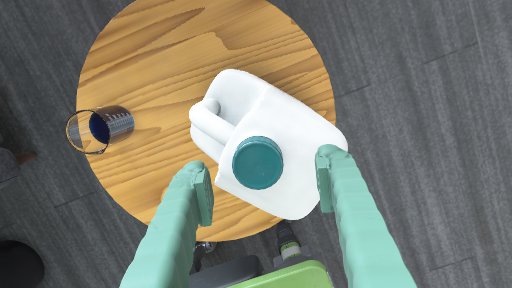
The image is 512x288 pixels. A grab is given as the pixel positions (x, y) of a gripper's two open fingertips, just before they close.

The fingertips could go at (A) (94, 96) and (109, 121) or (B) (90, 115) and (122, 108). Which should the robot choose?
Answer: B

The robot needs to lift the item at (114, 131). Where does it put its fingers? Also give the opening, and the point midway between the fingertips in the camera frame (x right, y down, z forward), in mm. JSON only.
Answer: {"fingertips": [[107, 103], [117, 149]], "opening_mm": 76, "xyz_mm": [-236, -28, 491]}

